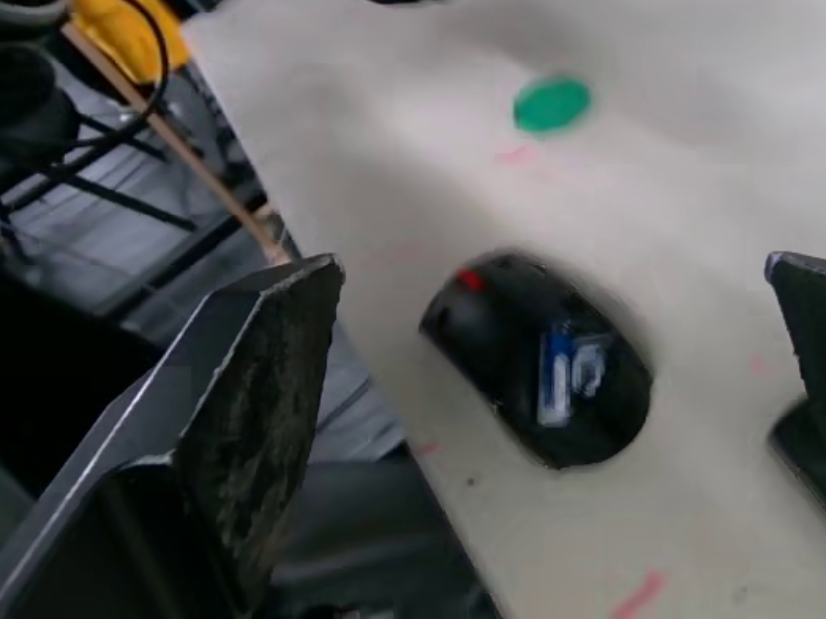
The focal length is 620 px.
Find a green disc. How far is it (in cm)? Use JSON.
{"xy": [551, 103], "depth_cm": 34.2}
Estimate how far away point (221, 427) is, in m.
0.061
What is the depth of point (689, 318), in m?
0.237
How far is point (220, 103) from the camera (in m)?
0.515
